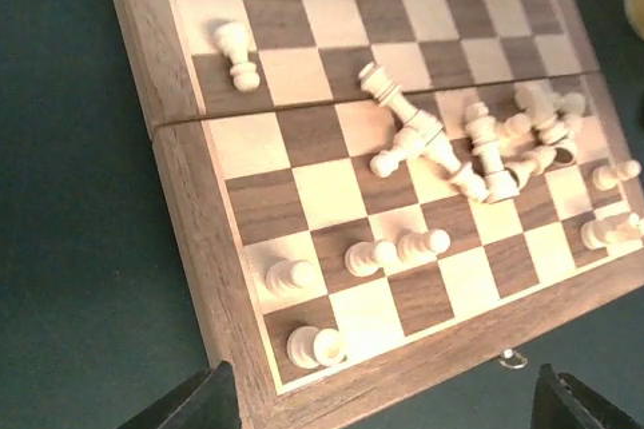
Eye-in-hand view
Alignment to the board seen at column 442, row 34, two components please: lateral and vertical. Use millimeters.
29 mm to the right, 37 mm up
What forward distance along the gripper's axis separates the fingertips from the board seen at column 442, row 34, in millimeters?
244 mm
